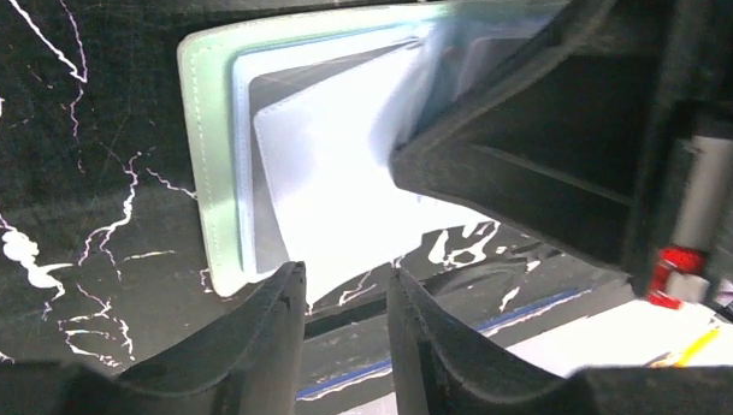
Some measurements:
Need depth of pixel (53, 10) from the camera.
Estimated at 10.7 cm.
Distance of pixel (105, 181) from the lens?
14.4 cm from the camera.
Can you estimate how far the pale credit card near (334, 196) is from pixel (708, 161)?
~11.5 cm
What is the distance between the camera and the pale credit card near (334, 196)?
Estimated at 18.7 cm.
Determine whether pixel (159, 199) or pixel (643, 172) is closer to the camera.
It looks like pixel (643, 172) is nearer.
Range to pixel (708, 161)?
Close to 10.4 cm.
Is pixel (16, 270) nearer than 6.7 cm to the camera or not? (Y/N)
N
